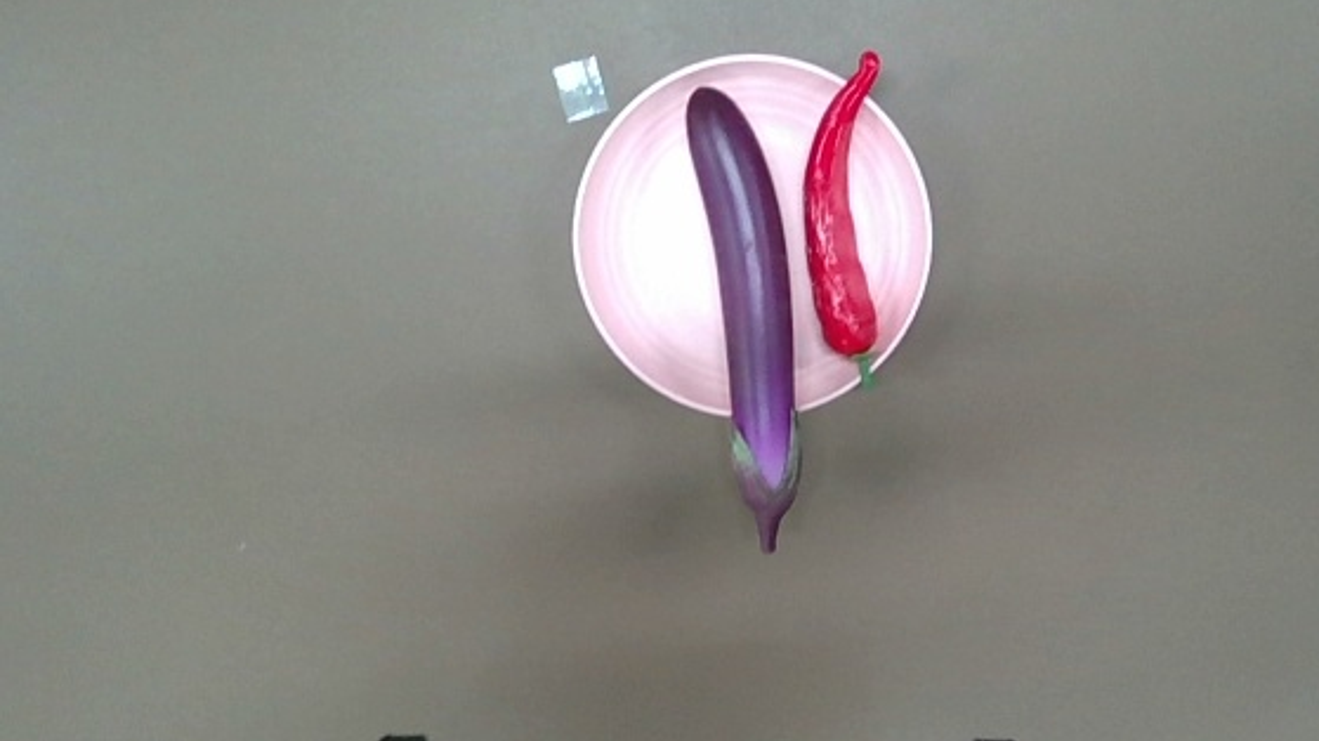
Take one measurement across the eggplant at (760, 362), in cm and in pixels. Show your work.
Actual size ≈ 22.8 cm
Endpoints: (723, 92), (781, 515)
Size in pixels = sqrt((781 - 723)^2 + (515 - 92)^2) = 427 px
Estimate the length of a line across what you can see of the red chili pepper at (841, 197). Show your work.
Actual size ≈ 14.1 cm
Endpoints: (840, 352), (842, 88)
Size in pixels = sqrt((842 - 840)^2 + (352 - 88)^2) = 264 px
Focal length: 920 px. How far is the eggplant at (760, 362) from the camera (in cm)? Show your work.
Distance = focal length * actual size / size in pixels = 920 * 22.8 / 427 = 49.1 cm
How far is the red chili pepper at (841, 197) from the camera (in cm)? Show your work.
Distance = focal length * actual size / size in pixels = 920 * 14.1 / 264 = 49.1 cm
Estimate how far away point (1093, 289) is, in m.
0.542
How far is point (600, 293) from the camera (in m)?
0.514
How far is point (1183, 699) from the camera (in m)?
0.614
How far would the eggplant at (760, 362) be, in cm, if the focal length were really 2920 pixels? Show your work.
Distance = focal length * actual size / size in pixels = 2920 * 22.8 / 427 = 155.9 cm
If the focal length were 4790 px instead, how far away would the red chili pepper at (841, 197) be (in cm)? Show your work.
Distance = focal length * actual size / size in pixels = 4790 * 14.1 / 264 = 255.8 cm
